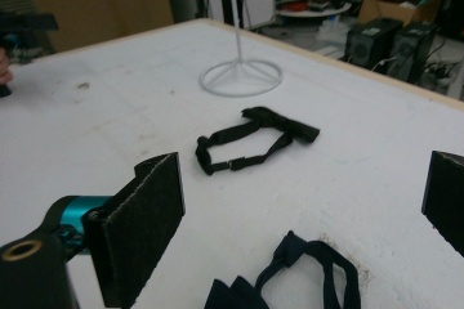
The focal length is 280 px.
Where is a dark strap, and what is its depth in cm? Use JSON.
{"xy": [264, 119], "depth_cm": 34.0}
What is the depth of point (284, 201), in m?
0.261
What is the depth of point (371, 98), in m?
0.404
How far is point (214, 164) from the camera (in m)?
0.283
